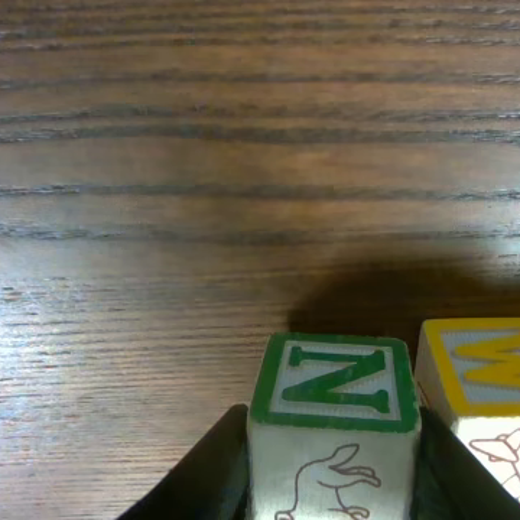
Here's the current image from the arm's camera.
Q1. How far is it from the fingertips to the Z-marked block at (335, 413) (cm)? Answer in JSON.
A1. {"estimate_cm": 1.9}

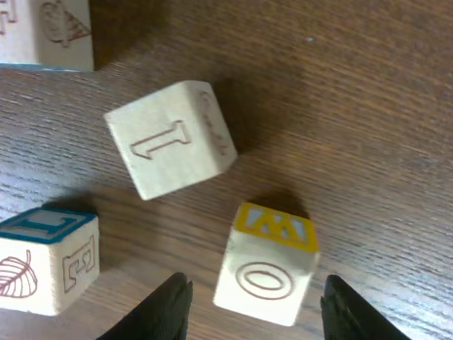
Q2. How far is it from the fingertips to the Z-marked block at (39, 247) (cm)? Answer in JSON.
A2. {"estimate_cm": 7.8}

